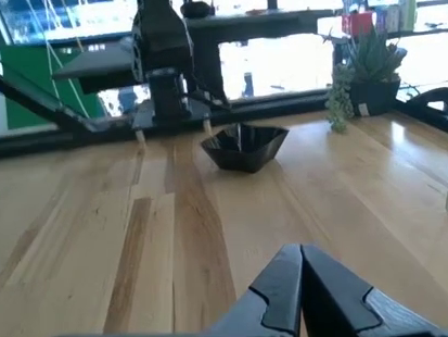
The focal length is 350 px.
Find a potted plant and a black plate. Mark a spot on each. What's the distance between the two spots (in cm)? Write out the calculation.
Potted plant: at (366, 83), depth ≈ 53.6 cm
Black plate: at (245, 141), depth ≈ 47.0 cm
Difference in the image plane ≈ 20.6 cm
Depth difference = 53.6 - 47.0 = 6.6 cm
Total distance = √(difference in the image plane² + depth difference²) = √(20.6² + 6.6²) = 21.6 cm
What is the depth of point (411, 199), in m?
0.339
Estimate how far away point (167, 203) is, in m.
0.376
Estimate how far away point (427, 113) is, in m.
0.520
